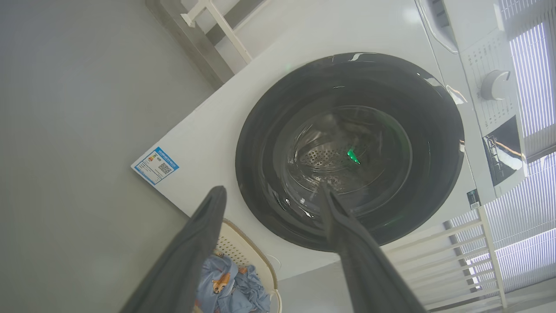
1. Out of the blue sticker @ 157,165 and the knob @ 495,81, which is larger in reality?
blue sticker
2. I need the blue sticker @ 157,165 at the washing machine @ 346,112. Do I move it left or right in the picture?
right
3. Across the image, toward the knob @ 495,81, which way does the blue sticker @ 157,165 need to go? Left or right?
right
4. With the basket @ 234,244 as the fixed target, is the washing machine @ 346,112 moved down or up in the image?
down
